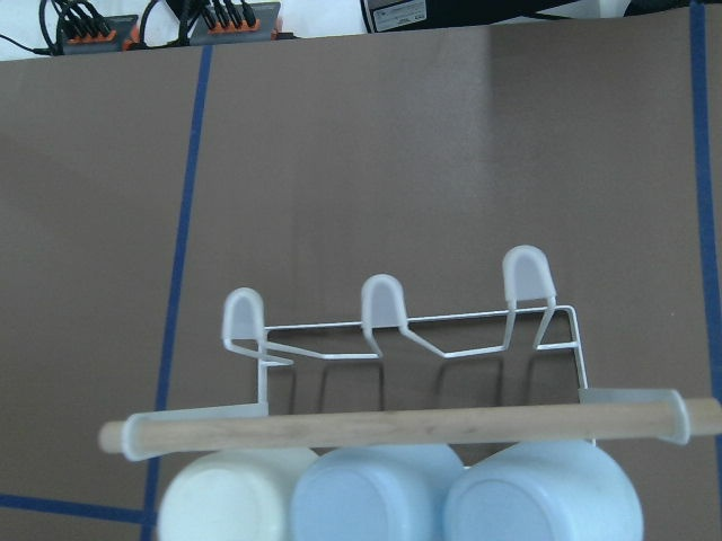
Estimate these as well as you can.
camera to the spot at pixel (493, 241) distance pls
Roughly 39 centimeters from the viewpoint.
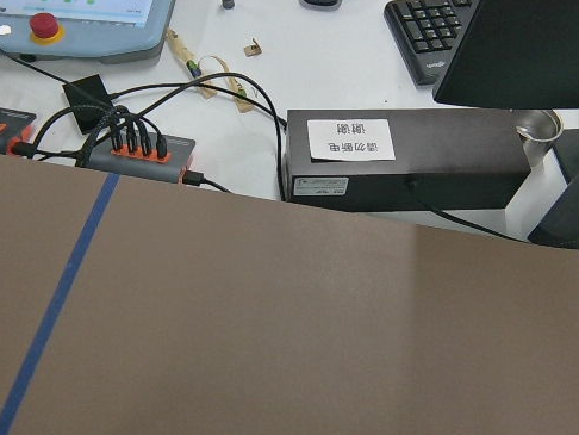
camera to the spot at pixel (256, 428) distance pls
Roughly 36 centimeters from the viewpoint.
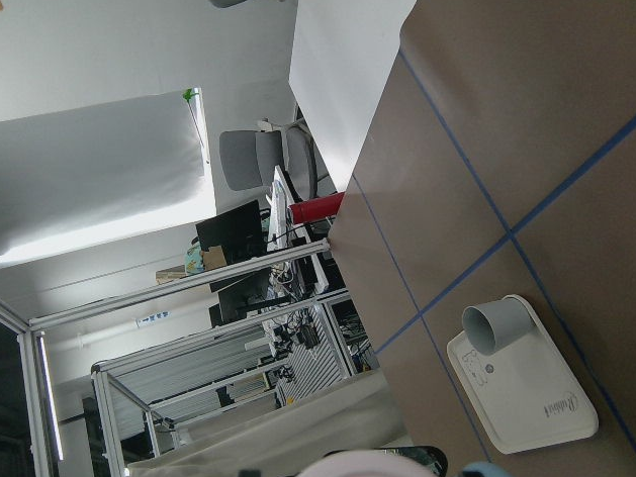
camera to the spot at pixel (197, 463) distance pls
Roughly 174 centimeters from the viewpoint.
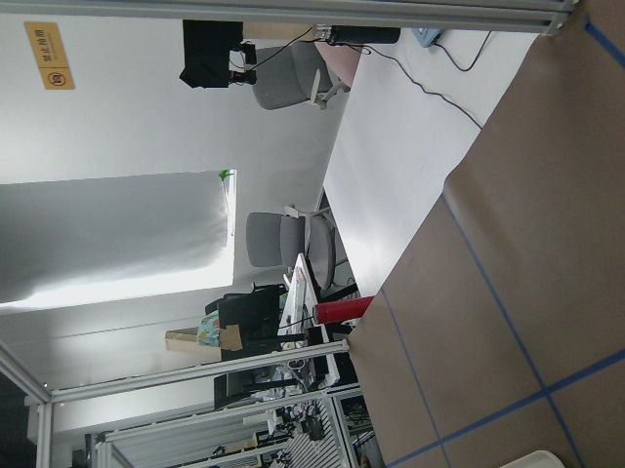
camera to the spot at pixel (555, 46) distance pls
Roughly 62 centimeters from the viewpoint.
